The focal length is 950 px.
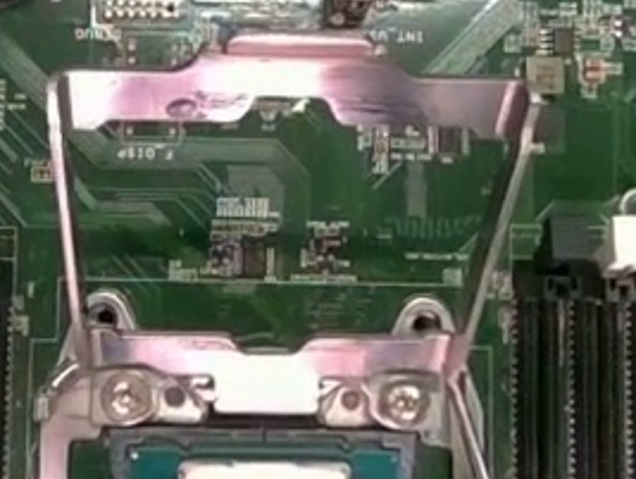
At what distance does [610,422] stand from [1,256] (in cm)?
10.9

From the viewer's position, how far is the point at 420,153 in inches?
6.70

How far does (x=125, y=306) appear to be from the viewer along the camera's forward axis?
0.532ft

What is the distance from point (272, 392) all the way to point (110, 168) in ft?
0.16

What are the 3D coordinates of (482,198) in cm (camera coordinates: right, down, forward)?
(2.8, -0.7, 17.1)

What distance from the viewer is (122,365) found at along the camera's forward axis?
6.22 inches

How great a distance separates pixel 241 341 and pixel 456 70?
0.06 metres

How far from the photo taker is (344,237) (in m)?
0.17

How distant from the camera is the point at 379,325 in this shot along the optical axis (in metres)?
0.17

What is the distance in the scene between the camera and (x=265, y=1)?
0.17m

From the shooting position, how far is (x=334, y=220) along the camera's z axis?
168mm

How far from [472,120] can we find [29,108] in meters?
0.08

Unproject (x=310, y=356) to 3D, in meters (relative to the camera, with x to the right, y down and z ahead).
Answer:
(-0.002, 0.019, 0.161)

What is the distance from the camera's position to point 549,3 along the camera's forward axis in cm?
17.4

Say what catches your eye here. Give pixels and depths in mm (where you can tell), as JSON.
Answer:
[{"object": "socket", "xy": [248, 394], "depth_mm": 160}, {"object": "cover", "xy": [284, 67]}]
